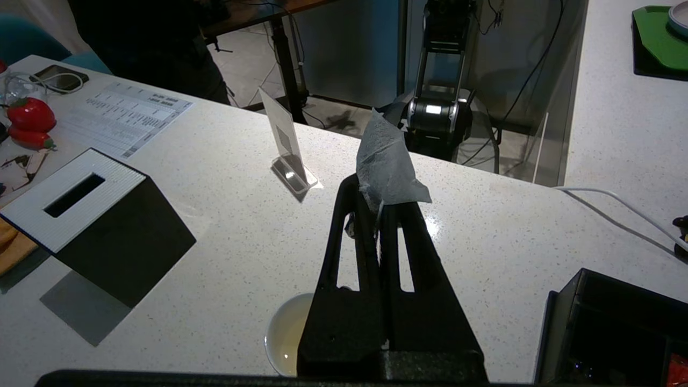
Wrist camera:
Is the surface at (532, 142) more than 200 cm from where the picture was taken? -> No
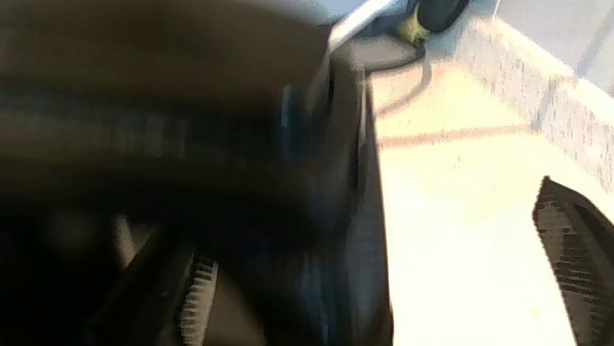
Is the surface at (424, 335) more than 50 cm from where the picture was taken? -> No
